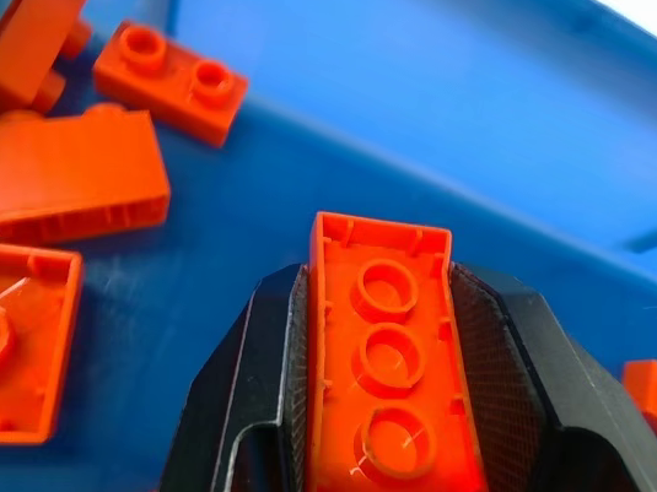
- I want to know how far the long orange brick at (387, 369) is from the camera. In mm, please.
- Roughly 84 mm.
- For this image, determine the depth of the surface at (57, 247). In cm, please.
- 9.9 cm.
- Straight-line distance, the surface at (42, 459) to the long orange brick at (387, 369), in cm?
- I get 6.5 cm.
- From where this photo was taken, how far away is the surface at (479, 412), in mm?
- The depth is 78 mm.
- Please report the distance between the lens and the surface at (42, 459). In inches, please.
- 3.3 in.
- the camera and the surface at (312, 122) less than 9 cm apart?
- no
